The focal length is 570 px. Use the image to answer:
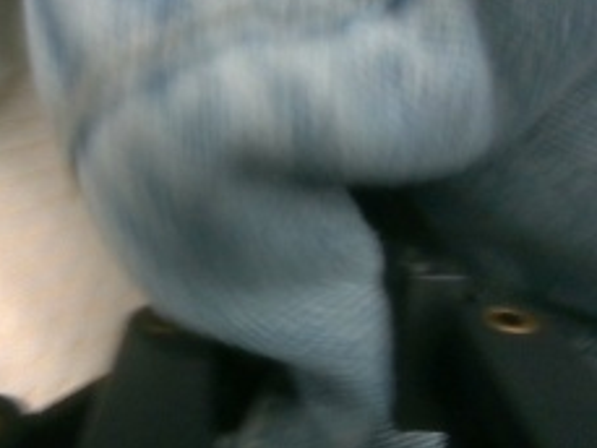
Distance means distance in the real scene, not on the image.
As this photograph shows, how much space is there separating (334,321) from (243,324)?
12mm

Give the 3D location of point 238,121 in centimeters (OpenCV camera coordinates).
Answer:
(-0.7, -1.2, 6.5)

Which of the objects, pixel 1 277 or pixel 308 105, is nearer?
pixel 308 105

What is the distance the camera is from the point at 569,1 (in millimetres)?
76

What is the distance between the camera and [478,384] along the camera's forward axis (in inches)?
2.65

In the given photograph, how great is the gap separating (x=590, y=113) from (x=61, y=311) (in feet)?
0.331

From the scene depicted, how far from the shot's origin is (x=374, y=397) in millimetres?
77

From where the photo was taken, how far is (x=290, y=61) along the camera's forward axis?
67 millimetres

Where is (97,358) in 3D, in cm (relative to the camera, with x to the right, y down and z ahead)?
(-4.0, 2.7, 11.2)

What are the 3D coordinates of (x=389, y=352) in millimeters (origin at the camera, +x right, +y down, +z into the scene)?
(12, 17, 78)

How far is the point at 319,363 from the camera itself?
0.074 metres

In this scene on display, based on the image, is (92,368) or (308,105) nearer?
(308,105)

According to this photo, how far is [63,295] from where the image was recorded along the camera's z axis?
11.2 centimetres

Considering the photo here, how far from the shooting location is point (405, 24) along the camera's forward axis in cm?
7.3

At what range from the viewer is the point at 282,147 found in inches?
2.64

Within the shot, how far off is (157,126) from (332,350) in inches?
1.40

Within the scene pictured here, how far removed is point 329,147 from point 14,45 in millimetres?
84

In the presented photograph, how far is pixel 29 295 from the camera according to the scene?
11.1 cm

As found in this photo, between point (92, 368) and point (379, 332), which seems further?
point (92, 368)

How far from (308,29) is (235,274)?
0.032 metres

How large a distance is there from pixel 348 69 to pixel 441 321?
3.5 cm
